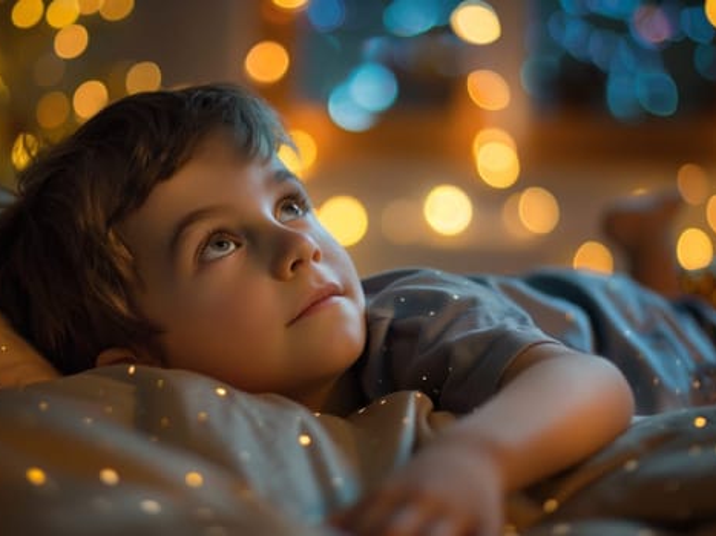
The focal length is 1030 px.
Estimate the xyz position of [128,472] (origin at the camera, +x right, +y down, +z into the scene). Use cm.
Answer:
(-13, 11, 57)

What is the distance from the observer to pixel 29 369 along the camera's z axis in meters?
0.91

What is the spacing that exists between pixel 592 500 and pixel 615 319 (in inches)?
25.5

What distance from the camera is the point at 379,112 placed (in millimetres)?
3305

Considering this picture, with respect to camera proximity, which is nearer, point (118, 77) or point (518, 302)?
point (518, 302)

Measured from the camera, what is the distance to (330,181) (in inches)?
127

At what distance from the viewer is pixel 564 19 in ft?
11.0

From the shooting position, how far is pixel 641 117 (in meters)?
3.35

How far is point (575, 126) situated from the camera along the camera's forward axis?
131 inches

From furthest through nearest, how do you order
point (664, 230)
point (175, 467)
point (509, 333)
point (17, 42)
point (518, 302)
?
point (17, 42), point (664, 230), point (518, 302), point (509, 333), point (175, 467)

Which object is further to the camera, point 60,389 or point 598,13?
point 598,13

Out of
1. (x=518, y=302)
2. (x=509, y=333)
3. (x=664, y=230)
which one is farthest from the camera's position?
(x=664, y=230)

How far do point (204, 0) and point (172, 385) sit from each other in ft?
8.42

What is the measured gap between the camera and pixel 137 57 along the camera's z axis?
122 inches

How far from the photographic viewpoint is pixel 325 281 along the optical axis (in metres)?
0.91

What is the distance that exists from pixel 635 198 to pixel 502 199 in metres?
1.40

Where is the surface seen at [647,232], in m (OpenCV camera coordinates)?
(0.49, -0.06, 1.76)

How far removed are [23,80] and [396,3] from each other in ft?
3.89

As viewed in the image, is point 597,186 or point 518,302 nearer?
point 518,302

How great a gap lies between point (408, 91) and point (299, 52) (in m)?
0.37

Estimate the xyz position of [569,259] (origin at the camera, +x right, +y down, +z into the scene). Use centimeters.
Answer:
(66, -3, 321)

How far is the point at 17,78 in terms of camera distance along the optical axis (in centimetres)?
294

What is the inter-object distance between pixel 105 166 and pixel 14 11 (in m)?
2.23
